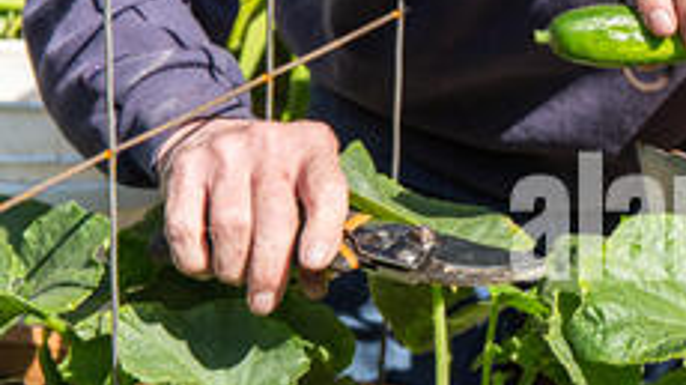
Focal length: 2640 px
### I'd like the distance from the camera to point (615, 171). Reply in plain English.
Point (615, 171) is at a depth of 6.0 feet.

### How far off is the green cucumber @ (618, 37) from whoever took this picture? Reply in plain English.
The estimated depth of the green cucumber @ (618, 37) from the camera is 4.3 feet.

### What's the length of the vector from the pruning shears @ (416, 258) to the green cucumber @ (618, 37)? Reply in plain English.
The green cucumber @ (618, 37) lies at a distance from the pruning shears @ (416, 258) of about 0.5 feet.

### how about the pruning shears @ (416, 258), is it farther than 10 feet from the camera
no

